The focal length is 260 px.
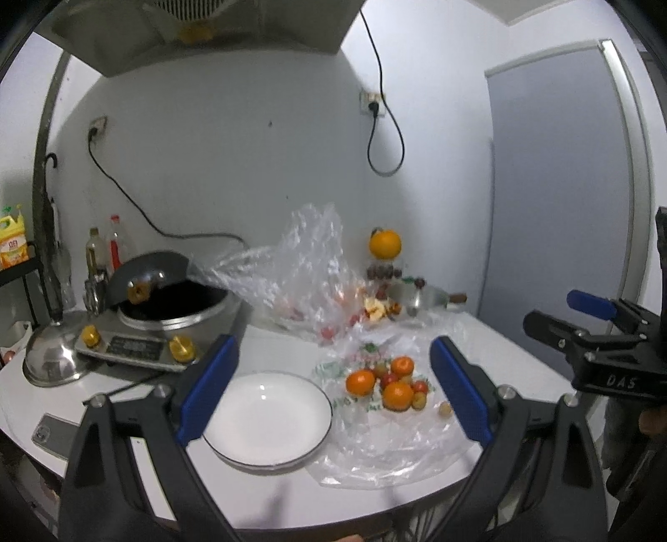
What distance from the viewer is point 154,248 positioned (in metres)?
0.69

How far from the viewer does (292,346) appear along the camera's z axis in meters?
0.51

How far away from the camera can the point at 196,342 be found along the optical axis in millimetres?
359

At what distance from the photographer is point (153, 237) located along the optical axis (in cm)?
67.7

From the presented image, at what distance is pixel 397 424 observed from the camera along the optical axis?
30.2 centimetres

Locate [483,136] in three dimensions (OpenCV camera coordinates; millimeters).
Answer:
(646, -566, 840)

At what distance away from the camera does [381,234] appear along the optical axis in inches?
28.94

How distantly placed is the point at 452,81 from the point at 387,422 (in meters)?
1.16

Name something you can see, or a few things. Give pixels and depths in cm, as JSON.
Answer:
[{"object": "glossy white plate", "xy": [267, 417], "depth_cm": 30.7}]

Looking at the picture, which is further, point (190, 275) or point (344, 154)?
point (344, 154)

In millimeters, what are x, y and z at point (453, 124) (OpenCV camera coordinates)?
(479, -567, 803)

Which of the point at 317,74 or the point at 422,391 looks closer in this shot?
the point at 422,391

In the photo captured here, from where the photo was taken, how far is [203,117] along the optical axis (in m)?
0.63

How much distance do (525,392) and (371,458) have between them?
307mm

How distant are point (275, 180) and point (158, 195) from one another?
15.42 inches

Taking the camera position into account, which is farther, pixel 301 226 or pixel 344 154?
pixel 344 154

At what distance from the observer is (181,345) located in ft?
1.04

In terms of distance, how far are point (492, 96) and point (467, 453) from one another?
3.098 ft
